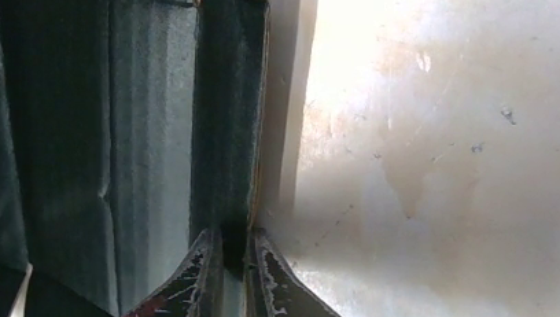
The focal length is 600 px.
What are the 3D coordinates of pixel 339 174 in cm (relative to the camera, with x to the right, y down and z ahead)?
(1.3, 0.4, 13.1)

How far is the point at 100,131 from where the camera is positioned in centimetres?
16.7

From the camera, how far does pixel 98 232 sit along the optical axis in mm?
184

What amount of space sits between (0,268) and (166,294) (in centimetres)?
14.9

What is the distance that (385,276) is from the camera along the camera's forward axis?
134 millimetres

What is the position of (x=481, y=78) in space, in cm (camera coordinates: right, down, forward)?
(3.6, -1.4, 10.8)

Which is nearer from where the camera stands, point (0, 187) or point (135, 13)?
point (135, 13)

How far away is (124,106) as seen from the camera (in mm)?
158

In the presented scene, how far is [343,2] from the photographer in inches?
4.59

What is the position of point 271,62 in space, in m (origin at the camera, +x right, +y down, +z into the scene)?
(-0.002, -0.021, 0.131)

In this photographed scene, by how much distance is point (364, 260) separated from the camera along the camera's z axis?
136 mm

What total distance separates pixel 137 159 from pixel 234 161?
1.36 inches

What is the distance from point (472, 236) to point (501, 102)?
28mm

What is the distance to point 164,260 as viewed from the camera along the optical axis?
0.17 m

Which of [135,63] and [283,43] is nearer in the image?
[283,43]

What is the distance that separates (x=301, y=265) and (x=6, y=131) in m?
0.11

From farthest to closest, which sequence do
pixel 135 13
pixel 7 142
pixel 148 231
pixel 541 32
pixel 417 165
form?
1. pixel 7 142
2. pixel 148 231
3. pixel 135 13
4. pixel 417 165
5. pixel 541 32

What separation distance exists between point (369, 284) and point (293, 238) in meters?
0.02

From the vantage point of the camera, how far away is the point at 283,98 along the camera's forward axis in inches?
5.21

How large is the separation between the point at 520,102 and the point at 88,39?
0.11 meters

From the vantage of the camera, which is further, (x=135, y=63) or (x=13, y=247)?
(x=13, y=247)

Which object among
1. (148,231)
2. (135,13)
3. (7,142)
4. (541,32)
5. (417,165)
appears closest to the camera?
(541,32)

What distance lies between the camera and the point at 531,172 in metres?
0.11
